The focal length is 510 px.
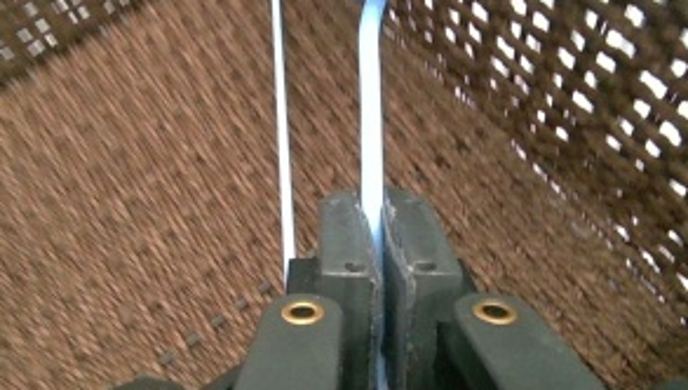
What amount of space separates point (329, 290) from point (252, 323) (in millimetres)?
139

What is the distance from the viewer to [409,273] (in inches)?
3.05

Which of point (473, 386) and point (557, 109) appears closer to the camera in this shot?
point (473, 386)

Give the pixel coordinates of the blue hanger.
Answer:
(369,97)

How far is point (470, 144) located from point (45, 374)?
20.9cm

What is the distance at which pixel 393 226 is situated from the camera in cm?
9.3

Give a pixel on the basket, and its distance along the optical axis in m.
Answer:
(642, 97), 0.170 m

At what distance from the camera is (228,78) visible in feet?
0.847

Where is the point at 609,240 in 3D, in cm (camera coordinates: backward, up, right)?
(-21.4, -1.9, 10.8)

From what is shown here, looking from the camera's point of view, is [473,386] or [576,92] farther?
[576,92]

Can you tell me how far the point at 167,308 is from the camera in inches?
8.32

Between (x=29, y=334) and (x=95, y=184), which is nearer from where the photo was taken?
(x=29, y=334)

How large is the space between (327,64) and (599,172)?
0.440 ft

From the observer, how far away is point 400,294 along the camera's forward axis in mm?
80

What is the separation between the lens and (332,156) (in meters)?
0.237

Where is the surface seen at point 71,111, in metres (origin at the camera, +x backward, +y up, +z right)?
(-0.255, 0.043, -0.141)

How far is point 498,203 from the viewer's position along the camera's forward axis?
8.79 inches

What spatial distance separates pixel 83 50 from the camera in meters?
0.270

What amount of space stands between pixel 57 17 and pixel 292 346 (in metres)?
0.267
